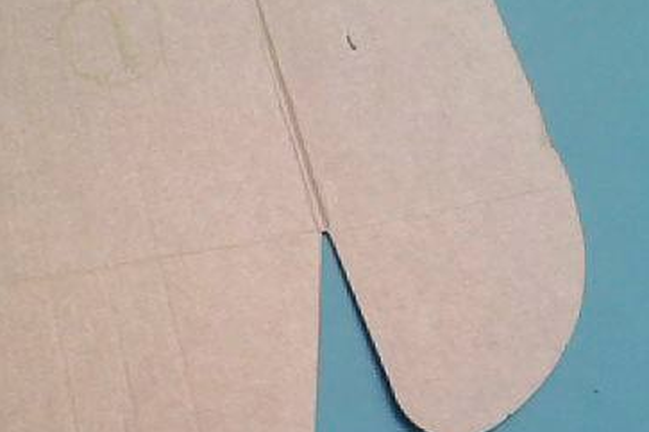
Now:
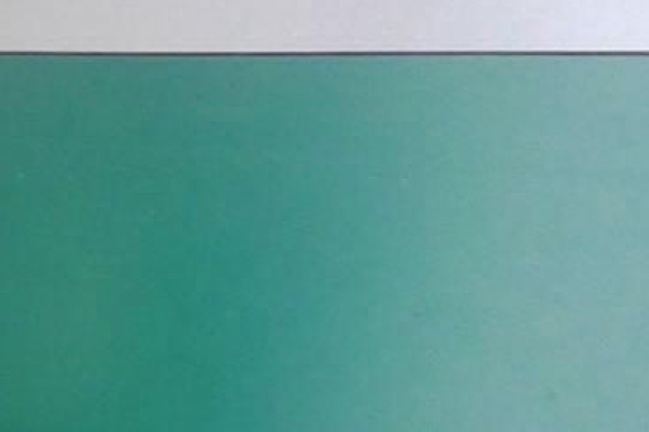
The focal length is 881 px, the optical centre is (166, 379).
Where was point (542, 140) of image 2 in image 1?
out of view
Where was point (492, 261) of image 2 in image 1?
out of view
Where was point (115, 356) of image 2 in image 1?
out of view
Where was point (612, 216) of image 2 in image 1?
out of view
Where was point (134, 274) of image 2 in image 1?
out of view
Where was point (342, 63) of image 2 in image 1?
out of view
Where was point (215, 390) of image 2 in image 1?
out of view
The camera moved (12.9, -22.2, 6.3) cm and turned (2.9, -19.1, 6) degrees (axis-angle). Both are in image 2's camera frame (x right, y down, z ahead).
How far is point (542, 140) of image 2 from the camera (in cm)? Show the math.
Match in image 1: out of view, so can't triangulate
Depth by eye ≈ 32.5 cm
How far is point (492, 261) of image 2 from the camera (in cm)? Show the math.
Match in image 1: out of view, so can't triangulate
Depth by eye ≈ 31.5 cm
